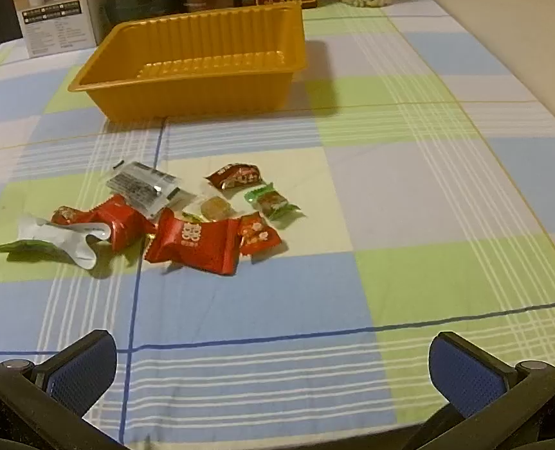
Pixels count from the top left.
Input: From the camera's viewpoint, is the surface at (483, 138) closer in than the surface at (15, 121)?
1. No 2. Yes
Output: 2
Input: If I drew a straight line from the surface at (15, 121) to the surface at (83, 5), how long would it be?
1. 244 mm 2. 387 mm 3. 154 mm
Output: 1
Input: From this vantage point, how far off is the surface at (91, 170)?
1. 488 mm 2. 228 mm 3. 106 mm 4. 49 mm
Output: 1
